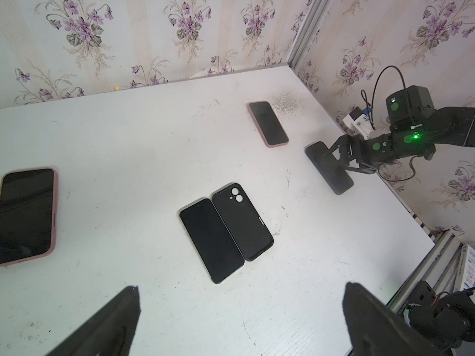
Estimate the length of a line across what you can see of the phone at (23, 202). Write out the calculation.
Real size ≈ 14.8 cm
Opposite edges: (22, 261), (25, 170)
Size in pixels = sqrt((25 - 22)^2 + (261 - 170)^2) = 91 px
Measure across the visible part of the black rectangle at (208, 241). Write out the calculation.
Real size ≈ 6.8 cm
Opposite edges: (196, 248), (229, 232)
Size in pixels = sqrt((229 - 196)^2 + (248 - 232)^2) = 37 px
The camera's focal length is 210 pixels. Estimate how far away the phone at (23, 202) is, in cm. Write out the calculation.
Distance = focal length * real size / size in pixels = 210 * 14.8 / 91 = 34.2 cm
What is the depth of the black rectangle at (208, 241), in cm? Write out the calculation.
Distance = focal length * real size / size in pixels = 210 * 6.8 / 37 = 38.6 cm
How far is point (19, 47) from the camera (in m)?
0.401
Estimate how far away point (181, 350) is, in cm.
32.5
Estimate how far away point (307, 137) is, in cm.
63.3
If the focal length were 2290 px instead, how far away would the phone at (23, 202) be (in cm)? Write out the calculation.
Distance = focal length * real size / size in pixels = 2290 * 14.8 / 91 = 372.4 cm
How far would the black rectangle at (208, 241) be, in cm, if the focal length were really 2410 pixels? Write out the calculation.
Distance = focal length * real size / size in pixels = 2410 * 6.8 / 37 = 442.9 cm
